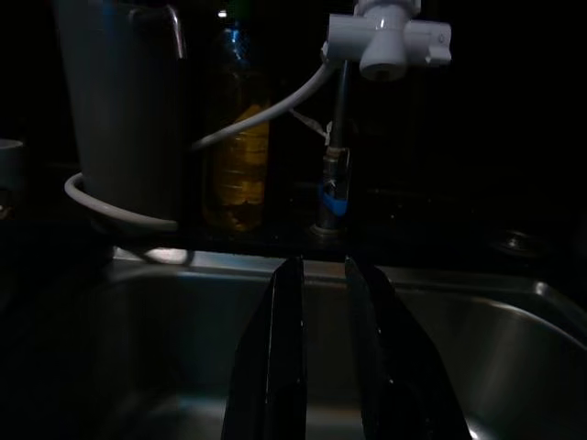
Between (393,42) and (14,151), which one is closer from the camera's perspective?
(393,42)

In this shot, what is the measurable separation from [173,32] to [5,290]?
8.85 inches

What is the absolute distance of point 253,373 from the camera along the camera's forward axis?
6.5cm

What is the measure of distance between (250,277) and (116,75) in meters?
0.25

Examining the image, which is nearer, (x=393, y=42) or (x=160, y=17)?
(x=393, y=42)

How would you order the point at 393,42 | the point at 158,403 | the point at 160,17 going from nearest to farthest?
the point at 393,42
the point at 160,17
the point at 158,403

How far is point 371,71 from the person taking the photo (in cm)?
28.2

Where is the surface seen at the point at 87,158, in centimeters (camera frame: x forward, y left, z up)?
(39.7, 22.2, 6.0)

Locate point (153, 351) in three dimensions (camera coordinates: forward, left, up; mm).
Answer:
(423, 161, -160)

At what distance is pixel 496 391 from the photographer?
15.97 inches

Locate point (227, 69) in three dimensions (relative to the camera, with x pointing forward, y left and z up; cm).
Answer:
(42.0, 7.5, 16.4)

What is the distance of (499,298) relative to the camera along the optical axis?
41.6 cm

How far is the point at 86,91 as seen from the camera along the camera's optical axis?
36.6 centimetres

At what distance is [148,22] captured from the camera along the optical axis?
34.1 cm

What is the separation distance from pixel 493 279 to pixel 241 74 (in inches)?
14.92

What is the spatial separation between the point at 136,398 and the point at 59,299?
0.552ft

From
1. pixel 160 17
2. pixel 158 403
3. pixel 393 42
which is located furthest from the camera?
pixel 158 403

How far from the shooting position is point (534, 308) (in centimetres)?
40.4

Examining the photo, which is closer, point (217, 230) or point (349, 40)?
point (349, 40)

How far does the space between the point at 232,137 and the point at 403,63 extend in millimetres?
226

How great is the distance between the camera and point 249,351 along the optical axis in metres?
0.07

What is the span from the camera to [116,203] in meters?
0.41

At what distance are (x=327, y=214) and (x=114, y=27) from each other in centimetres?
29.3
